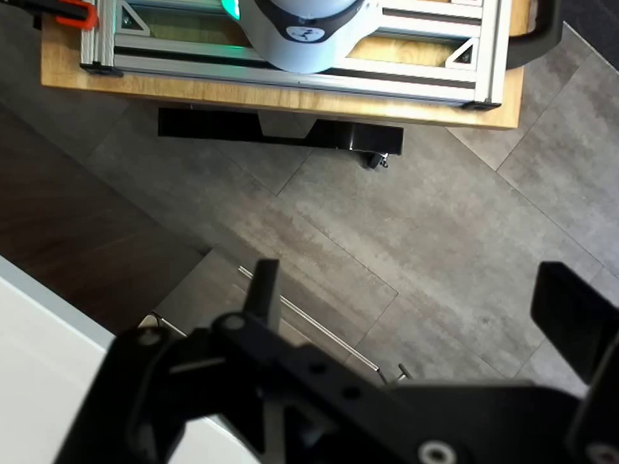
Query: Measure how far the grey floor at column 436, row 212 and the point at column 84, row 144 are from each other. No need to be exact. Reply in plain English.
Result: About 1.0 m, straight-line.
Query: quick q: the point at column 416, row 352 under 0.8 m from the cam? Yes or no?
Result: no
Query: How far would I have to move to get from the point at column 66, row 172 to the point at column 380, row 377 in a straight line? No need to be exact. Reply in plain English.
Result: About 1.0 m, straight-line.
Query: Please determine whether the point at column 66, row 172 is closer to the camera than the point at column 380, row 377. Yes or no?
Result: yes
Query: Estimate depth: the point at column 309, row 161. No need to be exact. Reply in plain English.
Result: 1.4 m from the camera.
Query: What's the range from the camera to the grey floor at column 436, row 212? No need to be exact. Reply in plain English.
Result: Depth: 1.4 m.
